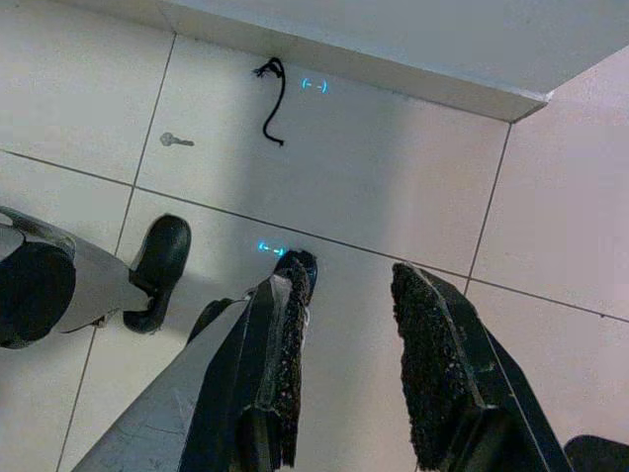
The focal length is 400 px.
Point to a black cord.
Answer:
(283, 85)

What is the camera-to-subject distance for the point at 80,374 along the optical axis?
66.7 centimetres

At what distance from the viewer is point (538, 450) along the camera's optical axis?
0.07m

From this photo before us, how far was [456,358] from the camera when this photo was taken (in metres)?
0.07

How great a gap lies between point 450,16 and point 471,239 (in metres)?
0.34

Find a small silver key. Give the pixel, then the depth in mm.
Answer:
[177, 141], 662 mm

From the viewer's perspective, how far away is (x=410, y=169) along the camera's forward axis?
654mm

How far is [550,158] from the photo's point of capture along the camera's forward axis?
2.125ft

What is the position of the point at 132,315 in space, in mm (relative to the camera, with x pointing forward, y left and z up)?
(652, 298, -129)

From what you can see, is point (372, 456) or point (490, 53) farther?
point (372, 456)

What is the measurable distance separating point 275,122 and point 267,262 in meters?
0.23

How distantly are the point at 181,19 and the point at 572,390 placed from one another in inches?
33.32

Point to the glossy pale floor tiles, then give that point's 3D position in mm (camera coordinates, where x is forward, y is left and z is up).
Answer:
(393, 166), at (654, -130, 114)

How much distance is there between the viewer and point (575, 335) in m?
0.64

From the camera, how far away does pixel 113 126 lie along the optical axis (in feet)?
2.18

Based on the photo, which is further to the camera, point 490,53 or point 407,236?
point 407,236

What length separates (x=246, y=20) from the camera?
56.9 cm

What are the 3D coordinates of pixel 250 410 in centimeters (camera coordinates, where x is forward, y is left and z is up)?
(6.6, 1.0, -2.9)

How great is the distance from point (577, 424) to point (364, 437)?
0.34m

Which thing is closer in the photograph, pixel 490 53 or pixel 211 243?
pixel 490 53
